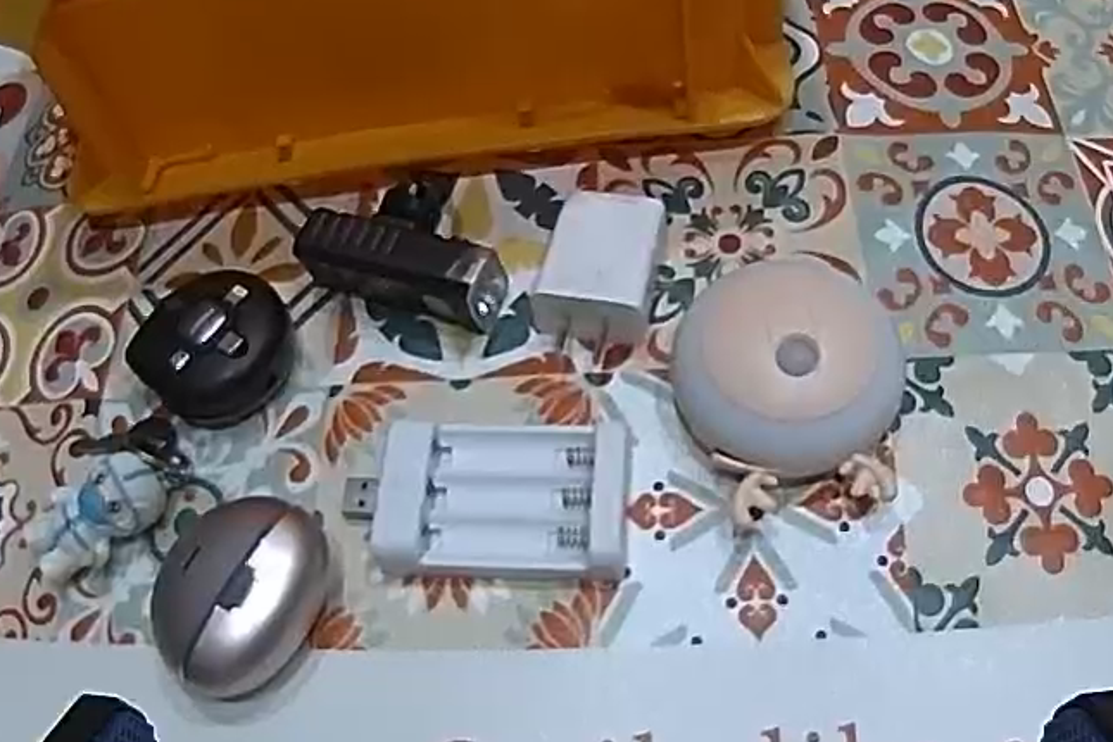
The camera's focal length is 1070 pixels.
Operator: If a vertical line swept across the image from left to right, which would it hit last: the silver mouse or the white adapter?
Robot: The white adapter
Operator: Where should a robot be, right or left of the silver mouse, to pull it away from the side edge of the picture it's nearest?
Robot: Right
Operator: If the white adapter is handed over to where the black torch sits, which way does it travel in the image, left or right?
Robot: Left
